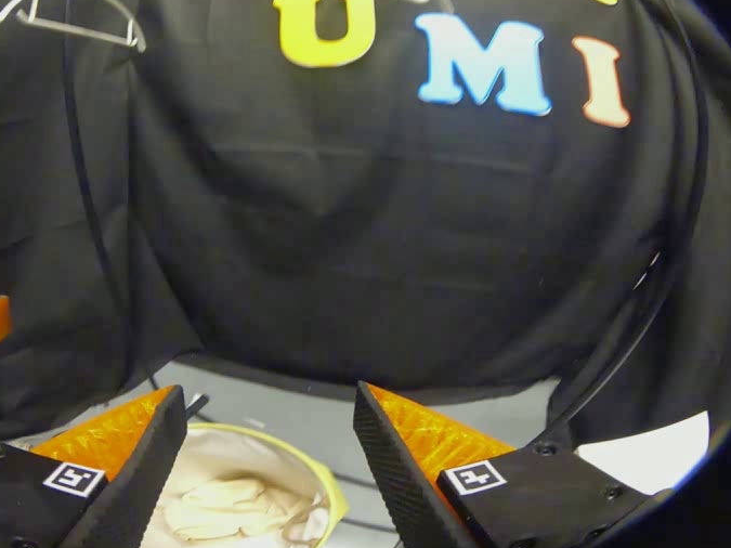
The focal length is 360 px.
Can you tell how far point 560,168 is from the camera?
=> 27.2 in
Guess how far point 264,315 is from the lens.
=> 34.5 in
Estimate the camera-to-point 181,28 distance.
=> 22.4 in
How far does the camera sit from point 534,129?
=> 25.9 in
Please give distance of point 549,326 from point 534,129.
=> 22.2 in
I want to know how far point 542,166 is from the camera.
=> 27.3 in
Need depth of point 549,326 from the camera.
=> 33.9 in
